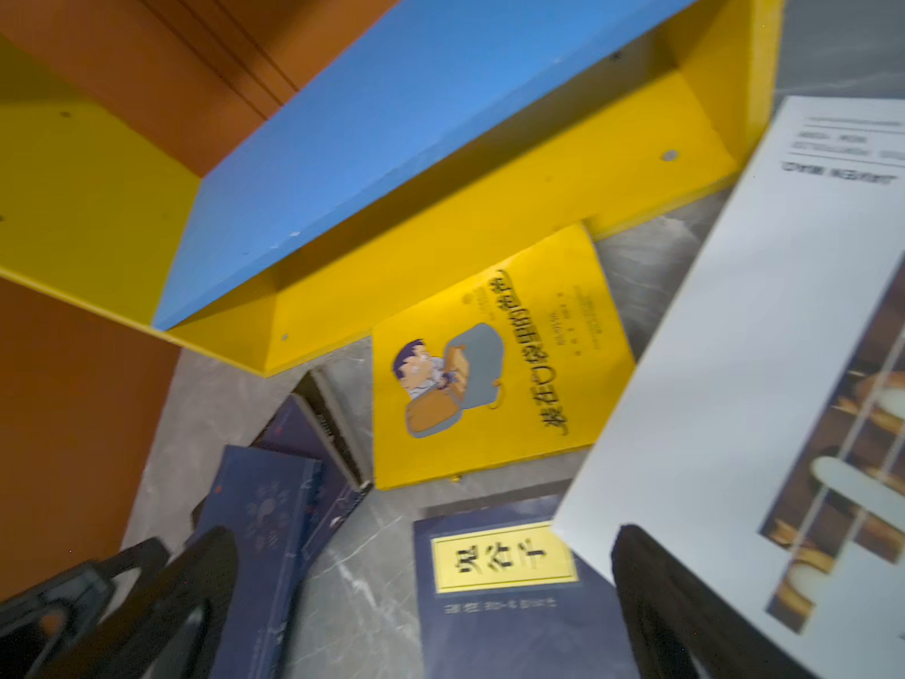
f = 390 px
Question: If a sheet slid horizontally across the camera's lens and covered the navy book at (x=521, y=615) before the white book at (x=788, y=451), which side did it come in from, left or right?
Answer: Left.

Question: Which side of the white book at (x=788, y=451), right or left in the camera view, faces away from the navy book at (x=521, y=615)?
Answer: Right.

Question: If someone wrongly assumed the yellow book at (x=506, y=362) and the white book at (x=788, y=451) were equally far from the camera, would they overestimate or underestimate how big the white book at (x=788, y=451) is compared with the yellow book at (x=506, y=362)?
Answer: Overestimate.

